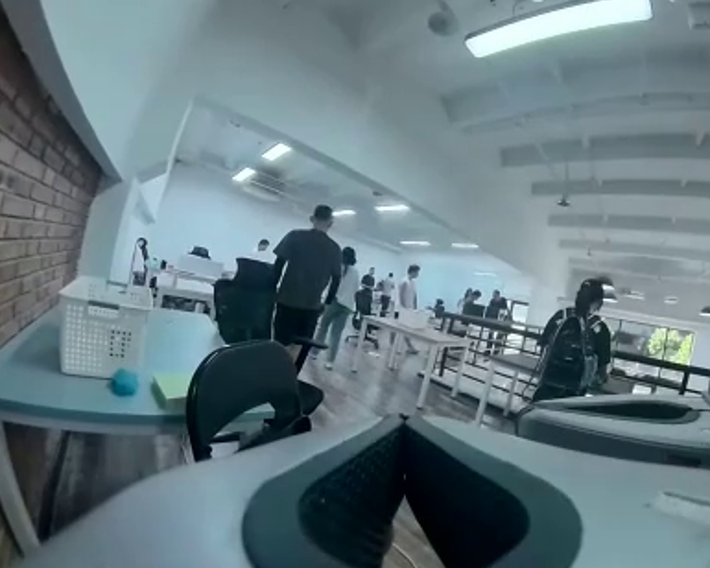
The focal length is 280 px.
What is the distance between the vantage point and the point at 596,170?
3.206m

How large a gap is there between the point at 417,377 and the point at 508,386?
126.0 cm

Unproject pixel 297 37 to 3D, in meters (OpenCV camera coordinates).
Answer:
(-0.536, -1.966, 1.815)

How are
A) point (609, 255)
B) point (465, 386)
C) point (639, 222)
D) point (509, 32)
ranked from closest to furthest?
point (509, 32) → point (465, 386) → point (639, 222) → point (609, 255)

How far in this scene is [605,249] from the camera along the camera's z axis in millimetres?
4290

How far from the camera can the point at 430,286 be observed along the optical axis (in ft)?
17.291

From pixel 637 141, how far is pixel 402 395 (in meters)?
4.278

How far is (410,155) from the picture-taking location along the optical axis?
2.773 m

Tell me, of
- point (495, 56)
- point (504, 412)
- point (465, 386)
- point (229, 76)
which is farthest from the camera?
point (465, 386)

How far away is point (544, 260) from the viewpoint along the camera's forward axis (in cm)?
474.5

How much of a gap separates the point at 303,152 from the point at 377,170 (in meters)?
0.718

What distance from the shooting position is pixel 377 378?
3.409 meters

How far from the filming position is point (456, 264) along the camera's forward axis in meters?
5.226

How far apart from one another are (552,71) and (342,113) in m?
2.010

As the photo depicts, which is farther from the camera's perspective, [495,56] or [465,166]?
[465,166]

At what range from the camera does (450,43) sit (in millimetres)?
1889

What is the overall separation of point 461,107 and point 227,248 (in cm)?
471.6

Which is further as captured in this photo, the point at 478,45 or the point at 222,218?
the point at 222,218

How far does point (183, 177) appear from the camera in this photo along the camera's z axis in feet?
15.472

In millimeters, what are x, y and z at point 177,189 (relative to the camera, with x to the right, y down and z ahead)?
(-3313, -1713, 4710)

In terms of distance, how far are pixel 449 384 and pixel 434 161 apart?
2.809 meters

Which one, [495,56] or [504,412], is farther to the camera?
[504,412]

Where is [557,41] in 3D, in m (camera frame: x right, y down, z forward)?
(1.575, -2.037, 1.447)
